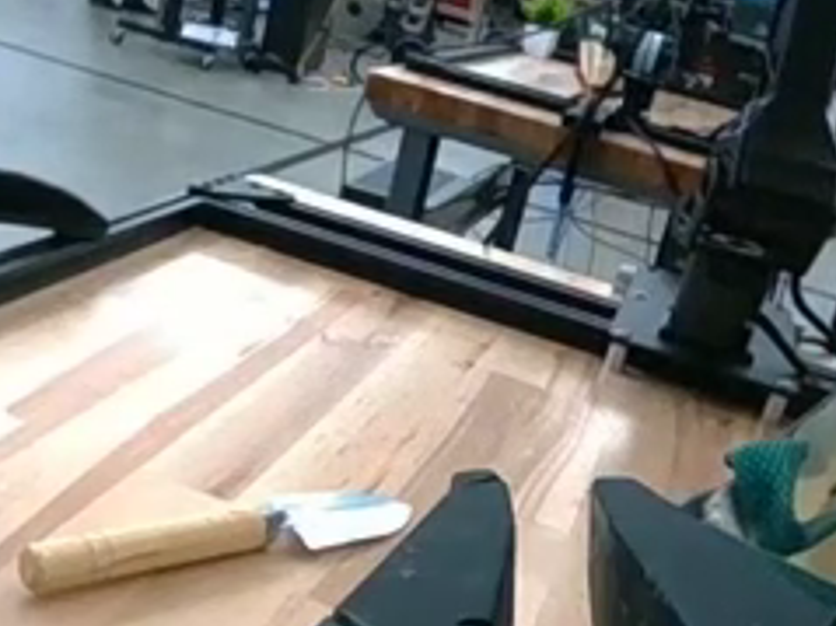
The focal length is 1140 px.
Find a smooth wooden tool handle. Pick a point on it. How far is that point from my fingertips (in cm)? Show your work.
Where the fingertips would meet: pixel (568, 550), depth ≈ 11.0 cm
Smooth wooden tool handle: pixel (71, 564), depth ≈ 39.2 cm
Forward = object depth − fingertip depth = 39.2 − 11.0 = 28.2 cm
Right of the fingertips ≈ -14.6 cm
Down from the fingertips ≈ 5.5 cm
Straight-line distance = √(forward² + right² + down²) = √(28.2² + (-14.6)² + 5.5²) = 32.2 cm
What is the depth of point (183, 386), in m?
0.582
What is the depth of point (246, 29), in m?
5.062
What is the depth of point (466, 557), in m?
0.085
